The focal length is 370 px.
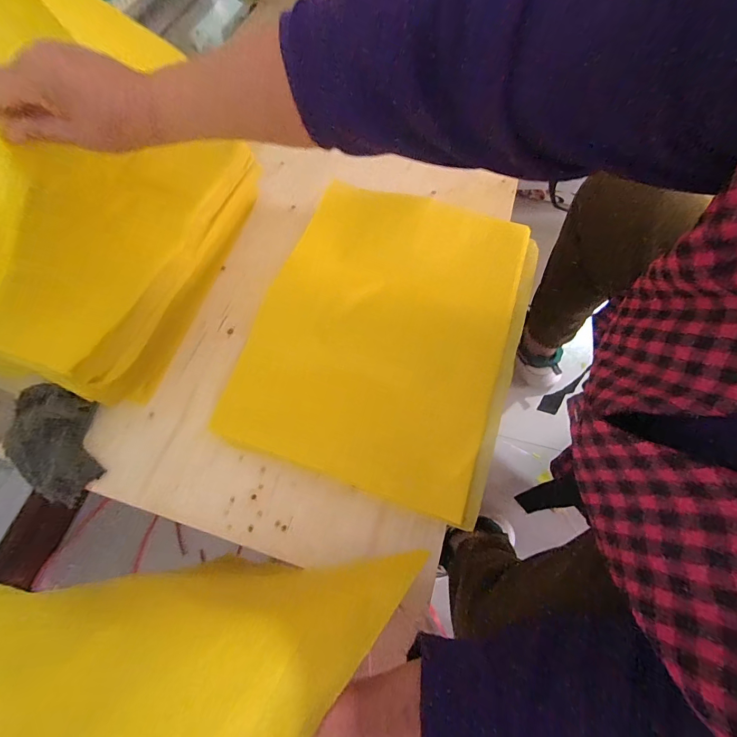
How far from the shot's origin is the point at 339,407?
39.6cm

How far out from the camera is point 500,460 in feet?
2.58

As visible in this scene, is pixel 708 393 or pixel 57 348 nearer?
pixel 708 393

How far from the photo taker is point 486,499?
0.74 m

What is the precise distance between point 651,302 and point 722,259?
8.4cm

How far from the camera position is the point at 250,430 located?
373mm

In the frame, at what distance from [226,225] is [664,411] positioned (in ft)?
1.66

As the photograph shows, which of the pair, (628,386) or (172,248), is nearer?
(628,386)

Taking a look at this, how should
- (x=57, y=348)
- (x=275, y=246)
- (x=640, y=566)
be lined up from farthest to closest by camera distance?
(x=275, y=246) → (x=57, y=348) → (x=640, y=566)

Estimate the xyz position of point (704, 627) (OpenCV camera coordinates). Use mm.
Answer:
(159, 122, 173)

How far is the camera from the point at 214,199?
0.47m

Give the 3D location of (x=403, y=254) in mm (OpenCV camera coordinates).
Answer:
(43, -138, 439)

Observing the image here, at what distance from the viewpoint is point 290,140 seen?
30.2 centimetres

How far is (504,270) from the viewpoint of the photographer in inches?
17.42

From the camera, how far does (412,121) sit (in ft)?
0.82

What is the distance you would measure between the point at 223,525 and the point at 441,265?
37.4 cm

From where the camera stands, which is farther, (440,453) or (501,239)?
(501,239)

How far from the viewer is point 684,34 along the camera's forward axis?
0.17m

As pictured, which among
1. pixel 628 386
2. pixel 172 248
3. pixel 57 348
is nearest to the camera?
pixel 628 386

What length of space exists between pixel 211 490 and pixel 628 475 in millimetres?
381

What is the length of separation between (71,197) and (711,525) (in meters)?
0.56

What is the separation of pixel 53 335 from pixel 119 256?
0.11 meters

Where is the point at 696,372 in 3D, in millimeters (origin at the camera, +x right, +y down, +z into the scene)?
(188, 2, 203)
